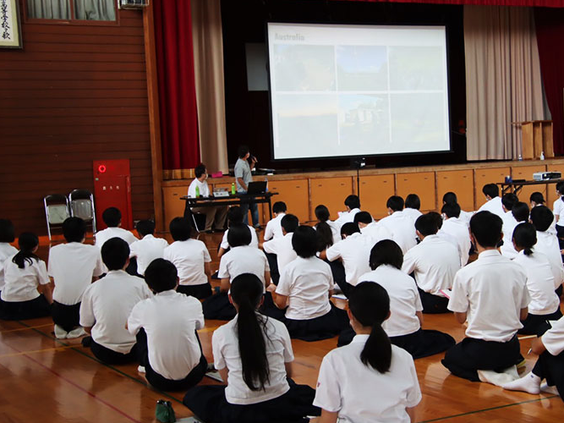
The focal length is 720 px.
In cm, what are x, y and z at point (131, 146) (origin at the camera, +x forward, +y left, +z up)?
(1051, 214, 92)

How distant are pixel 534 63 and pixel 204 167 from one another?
8.00 metres

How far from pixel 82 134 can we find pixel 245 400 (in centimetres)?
779

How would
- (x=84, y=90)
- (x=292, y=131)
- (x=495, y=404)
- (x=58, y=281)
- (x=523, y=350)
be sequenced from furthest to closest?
(x=292, y=131)
(x=84, y=90)
(x=58, y=281)
(x=523, y=350)
(x=495, y=404)

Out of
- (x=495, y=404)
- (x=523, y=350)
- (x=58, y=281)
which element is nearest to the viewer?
(x=495, y=404)

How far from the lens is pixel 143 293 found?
14.0 ft

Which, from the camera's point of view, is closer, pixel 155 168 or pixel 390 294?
pixel 390 294

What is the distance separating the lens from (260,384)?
3154 mm

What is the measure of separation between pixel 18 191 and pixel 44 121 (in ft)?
3.33

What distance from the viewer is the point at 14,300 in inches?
229

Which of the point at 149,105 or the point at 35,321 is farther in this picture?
the point at 149,105

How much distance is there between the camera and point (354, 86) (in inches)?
492

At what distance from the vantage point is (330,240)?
243 inches

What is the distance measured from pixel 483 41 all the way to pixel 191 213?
7304mm

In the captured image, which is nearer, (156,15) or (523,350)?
(523,350)

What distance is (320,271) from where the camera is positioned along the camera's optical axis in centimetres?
469

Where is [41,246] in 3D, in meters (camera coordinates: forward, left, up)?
(9.83, 3.18, -0.47)

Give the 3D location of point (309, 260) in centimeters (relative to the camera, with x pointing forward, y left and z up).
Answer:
(467, -18, -31)

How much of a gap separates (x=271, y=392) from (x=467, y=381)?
1.24m

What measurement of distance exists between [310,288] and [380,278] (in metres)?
0.87

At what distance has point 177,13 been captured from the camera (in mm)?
10778

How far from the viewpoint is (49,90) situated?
10097mm

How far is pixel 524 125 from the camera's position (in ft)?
44.0
